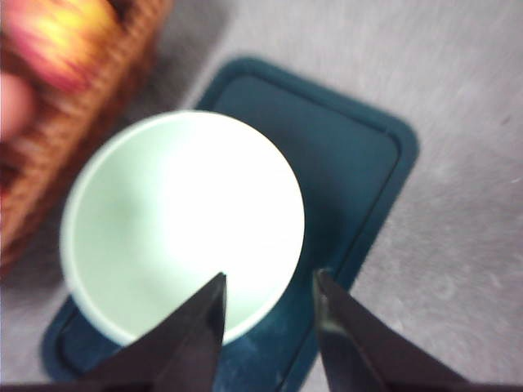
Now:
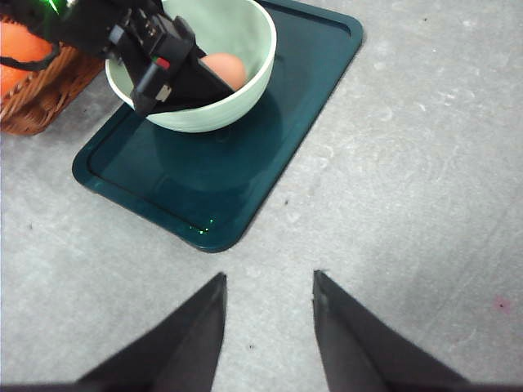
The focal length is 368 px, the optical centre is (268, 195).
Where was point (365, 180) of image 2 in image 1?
out of view
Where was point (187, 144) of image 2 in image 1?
hidden
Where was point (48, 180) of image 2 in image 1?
[15, 361]
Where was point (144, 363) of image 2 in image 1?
on the gripper
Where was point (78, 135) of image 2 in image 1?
[44, 293]
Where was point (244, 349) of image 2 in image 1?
out of view
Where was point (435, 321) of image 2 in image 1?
out of view
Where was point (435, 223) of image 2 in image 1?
out of view
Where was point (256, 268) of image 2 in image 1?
out of view
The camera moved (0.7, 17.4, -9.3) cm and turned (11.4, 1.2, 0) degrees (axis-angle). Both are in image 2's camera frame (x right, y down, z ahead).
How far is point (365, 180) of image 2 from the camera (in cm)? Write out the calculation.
Same point in image 1: out of view, so can't triangulate
Estimated depth ≈ 28.8 cm
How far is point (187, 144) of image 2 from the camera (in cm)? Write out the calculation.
Same point in image 1: hidden, so can't triangulate
Estimated depth ≈ 31.5 cm
